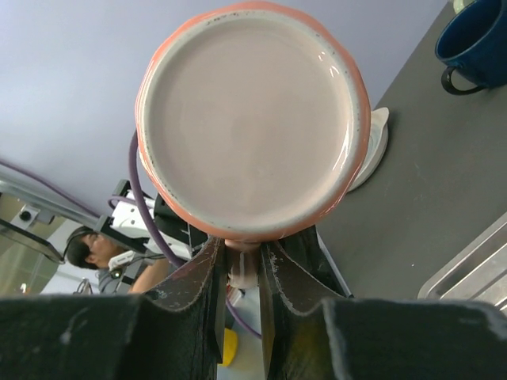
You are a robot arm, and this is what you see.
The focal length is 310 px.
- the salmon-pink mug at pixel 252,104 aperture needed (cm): 7.4
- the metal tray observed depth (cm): 33.9
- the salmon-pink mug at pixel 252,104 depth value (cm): 9.8
